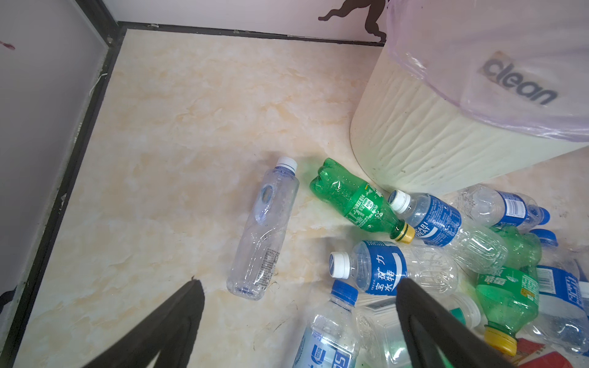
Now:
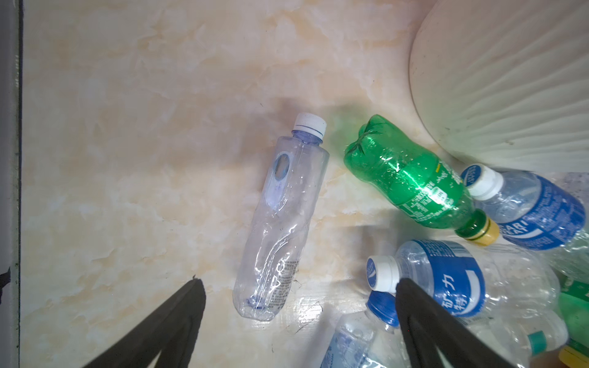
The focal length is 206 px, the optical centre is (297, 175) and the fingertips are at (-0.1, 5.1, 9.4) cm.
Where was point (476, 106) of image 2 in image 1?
[381, 151]
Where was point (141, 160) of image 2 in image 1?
[165, 188]
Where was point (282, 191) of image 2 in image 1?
[266, 207]
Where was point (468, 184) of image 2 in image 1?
[391, 202]
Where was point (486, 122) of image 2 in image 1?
[388, 160]
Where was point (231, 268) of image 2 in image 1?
[224, 271]
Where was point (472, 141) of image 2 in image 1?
[388, 174]
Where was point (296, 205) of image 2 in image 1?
[275, 219]
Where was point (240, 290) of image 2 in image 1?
[232, 285]
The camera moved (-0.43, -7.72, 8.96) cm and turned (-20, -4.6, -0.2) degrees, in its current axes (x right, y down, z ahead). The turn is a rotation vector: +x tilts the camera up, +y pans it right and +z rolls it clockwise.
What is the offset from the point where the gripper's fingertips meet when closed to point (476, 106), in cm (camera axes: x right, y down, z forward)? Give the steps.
In image 1: (381, 151)
Lens distortion: small
With the camera's turn undone = (381, 151) rotated by (20, 4.6, 0.2) degrees = (412, 69)
Shift in x = 412 − 476 = -64 px
Pixels from centre = 412 − 297 = 115 px
Depth = (focal length × move right − pixels from centre × move ahead) / shift = (206 × (-0.43) − 115 × 8.96) / (-64) = (-88.58 − 1030.4) / (-64) = -1118.98 / (-64) = 17.5 cm
Right of the camera ≈ 15.2 cm
Down from the camera ≈ -5.5 cm
From the fingertips = (right, down, depth) − fingertips = (15.2, -5.5, 17.5) − (-0.1, 5.1, 9.4) = (15.3, -10.6, 8.1) cm
Would closing now pinch that exact spot? no
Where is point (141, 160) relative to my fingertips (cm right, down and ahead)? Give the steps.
In image 1: (165, 188)
Lens distortion: small
With the camera's turn undone = (165, 188) rotated by (20, 4.6, 0.2) degrees = (183, 115)
Shift in y = 115 − 160 = -45 px
Pixels from centre = 115 − 175 = -60 px
Depth = (focal length × move down − pixels from centre × move ahead) / shift = (206 × (-7.72) − (-60) × 8.96) / (-45) = (-1590.32 − (-537.6)) / (-45) = -1052.72 / (-45) = 23.4 cm
Right of the camera ≈ -17.9 cm
Down from the camera ≈ -1.6 cm
From the fingertips = (right, down, depth) − fingertips = (-17.9, -1.6, 23.4) − (-0.1, 5.1, 9.4) = (-17.8, -6.7, 14.0) cm
Would closing now pinch that exact spot? no
